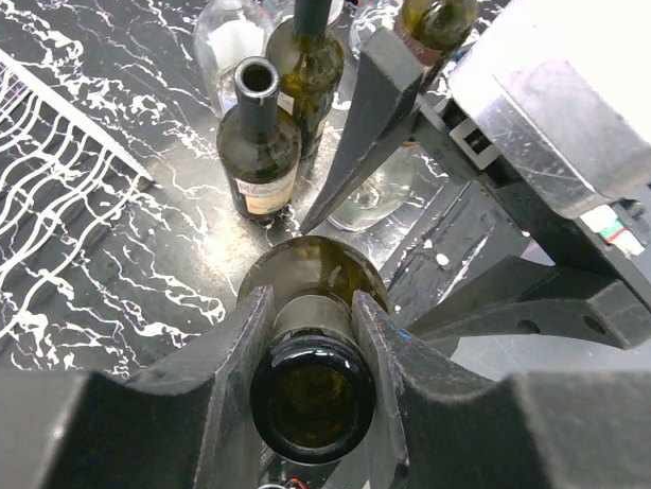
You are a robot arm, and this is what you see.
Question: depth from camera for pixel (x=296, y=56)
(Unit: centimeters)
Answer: It's 35.4 cm away.

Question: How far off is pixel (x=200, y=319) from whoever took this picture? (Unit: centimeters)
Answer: 51.4 cm or so.

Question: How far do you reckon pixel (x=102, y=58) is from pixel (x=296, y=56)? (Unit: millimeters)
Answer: I get 343 mm.

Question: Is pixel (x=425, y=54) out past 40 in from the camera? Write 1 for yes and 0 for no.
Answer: 0

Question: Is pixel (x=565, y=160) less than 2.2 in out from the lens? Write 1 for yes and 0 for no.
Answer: 0

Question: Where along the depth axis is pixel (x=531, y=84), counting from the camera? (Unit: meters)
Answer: I'd estimate 0.078 m.

